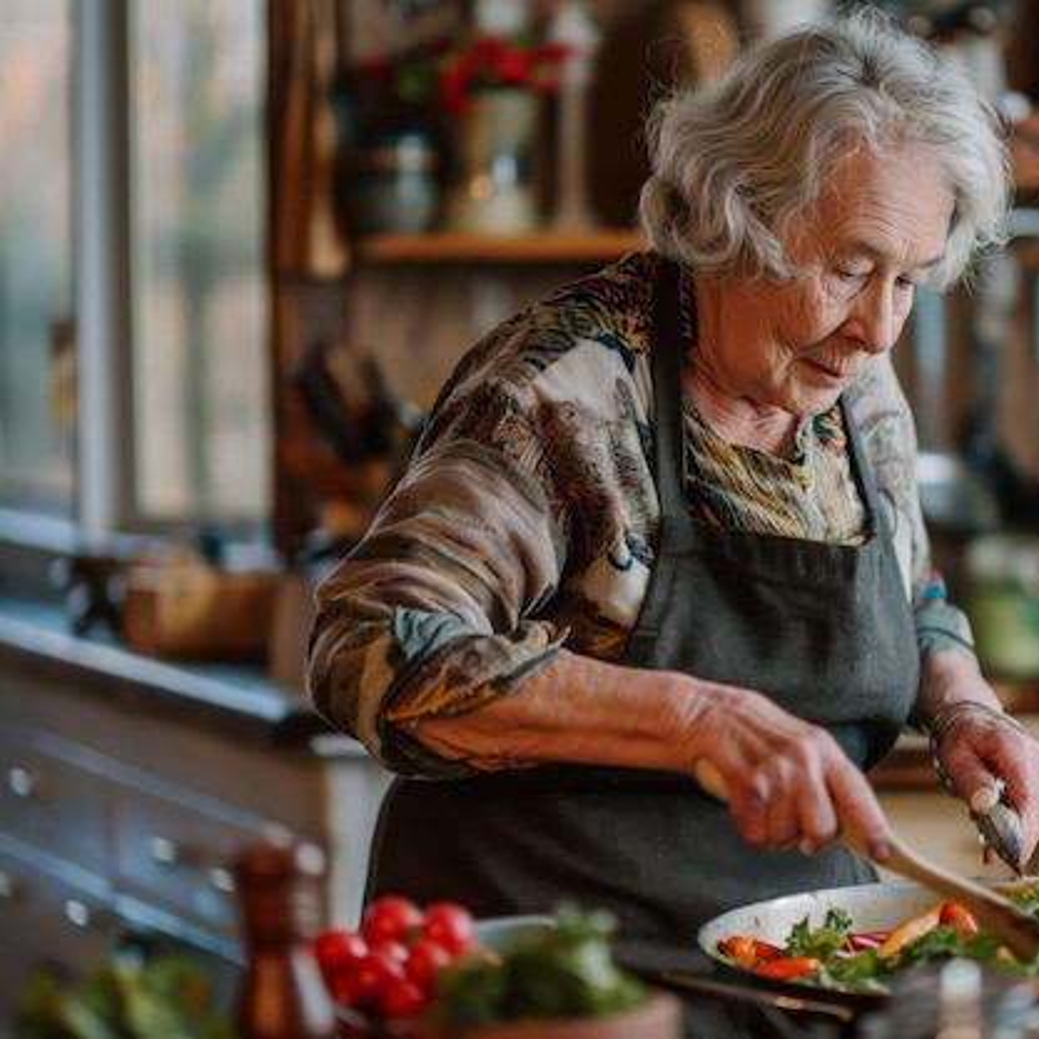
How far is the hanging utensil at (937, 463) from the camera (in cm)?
423.9
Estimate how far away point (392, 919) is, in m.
2.23
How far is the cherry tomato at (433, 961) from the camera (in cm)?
216.8
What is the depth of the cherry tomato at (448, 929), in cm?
221.0
